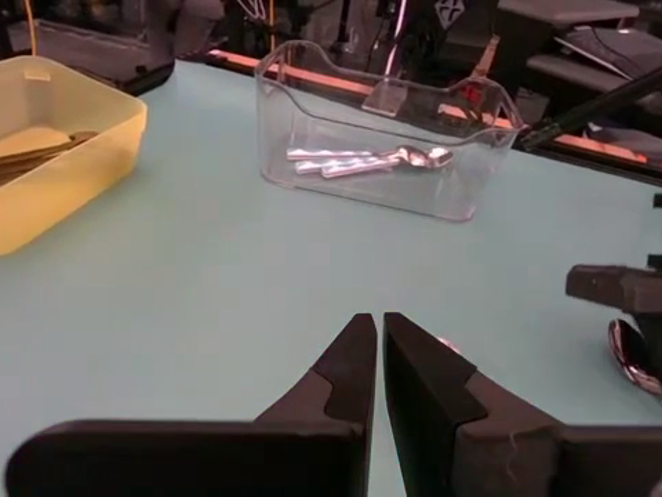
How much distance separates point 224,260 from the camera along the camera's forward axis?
1.159 ft

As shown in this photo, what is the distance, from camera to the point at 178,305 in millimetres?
309

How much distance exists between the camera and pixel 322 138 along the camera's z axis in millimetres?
426

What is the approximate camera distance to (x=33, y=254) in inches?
12.87

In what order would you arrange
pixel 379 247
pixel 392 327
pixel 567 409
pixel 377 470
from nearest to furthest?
pixel 392 327 → pixel 377 470 → pixel 567 409 → pixel 379 247

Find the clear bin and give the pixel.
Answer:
(381, 144)

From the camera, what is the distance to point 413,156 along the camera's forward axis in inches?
16.46

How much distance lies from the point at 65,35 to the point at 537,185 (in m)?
3.874

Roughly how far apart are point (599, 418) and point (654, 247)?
0.279 metres

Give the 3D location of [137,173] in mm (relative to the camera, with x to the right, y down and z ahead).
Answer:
(-189, -73, 435)

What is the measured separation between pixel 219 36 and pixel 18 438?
2.960m

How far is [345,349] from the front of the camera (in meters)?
0.081

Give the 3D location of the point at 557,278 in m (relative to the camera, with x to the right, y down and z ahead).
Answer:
(0.206, 0.027, 0.402)

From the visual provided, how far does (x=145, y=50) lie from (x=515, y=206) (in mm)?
3527

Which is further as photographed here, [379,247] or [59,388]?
[379,247]

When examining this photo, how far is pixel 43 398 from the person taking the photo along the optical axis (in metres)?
0.240

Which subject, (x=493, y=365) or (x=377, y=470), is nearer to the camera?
(x=377, y=470)

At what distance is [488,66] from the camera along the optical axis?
0.900 m
